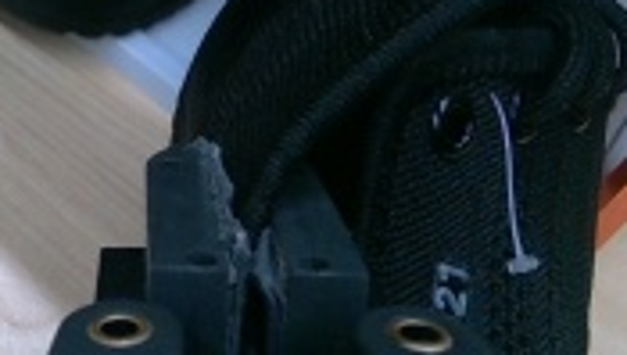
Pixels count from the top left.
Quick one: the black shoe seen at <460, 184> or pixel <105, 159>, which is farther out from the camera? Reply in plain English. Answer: That would be pixel <105, 159>.
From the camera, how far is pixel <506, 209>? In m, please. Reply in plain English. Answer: 0.120 m.
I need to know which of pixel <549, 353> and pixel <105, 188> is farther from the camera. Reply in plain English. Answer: Farther: pixel <105, 188>
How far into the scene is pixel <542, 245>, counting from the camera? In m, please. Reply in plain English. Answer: Roughly 0.122 m from the viewpoint.
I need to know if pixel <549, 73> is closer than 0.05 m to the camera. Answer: no
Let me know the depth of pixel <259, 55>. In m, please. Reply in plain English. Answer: Its depth is about 0.120 m.
